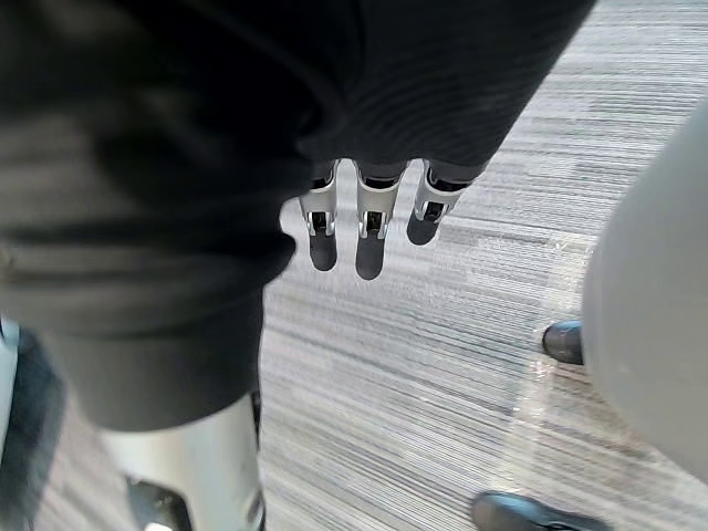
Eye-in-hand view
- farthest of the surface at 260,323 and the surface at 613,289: the surface at 613,289
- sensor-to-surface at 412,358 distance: 55.8 cm
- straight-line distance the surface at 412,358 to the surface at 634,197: 42.7 cm
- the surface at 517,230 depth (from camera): 52.2 cm
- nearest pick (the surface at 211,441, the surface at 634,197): the surface at 211,441
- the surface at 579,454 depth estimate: 44.8 cm
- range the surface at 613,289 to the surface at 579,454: 38.3 cm
